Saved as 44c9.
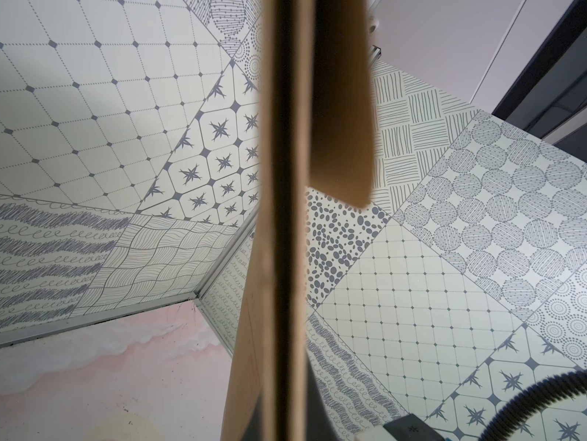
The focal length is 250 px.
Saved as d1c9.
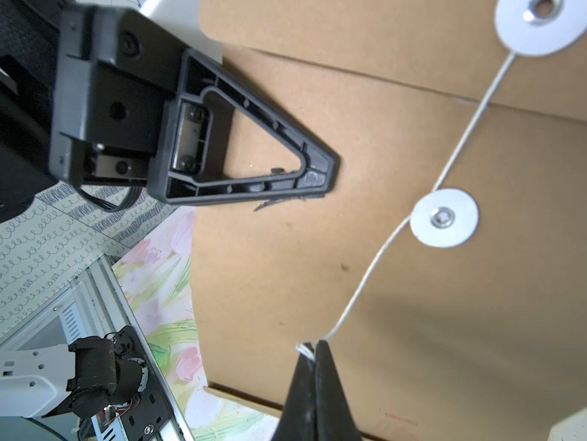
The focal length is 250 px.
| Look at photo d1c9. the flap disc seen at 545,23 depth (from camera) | 6 cm |
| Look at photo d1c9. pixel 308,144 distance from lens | 10 cm |
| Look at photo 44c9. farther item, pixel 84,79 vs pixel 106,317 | pixel 106,317 |
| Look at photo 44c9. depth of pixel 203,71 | 42 cm |
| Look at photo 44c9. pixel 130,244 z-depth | 53 cm |
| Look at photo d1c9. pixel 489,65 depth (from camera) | 7 cm |
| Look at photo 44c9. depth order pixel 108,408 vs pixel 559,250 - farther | pixel 559,250 |
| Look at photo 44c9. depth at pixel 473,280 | 61 cm |
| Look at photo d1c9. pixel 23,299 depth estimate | 59 cm |
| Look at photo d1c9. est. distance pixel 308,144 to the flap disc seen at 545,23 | 8 cm |
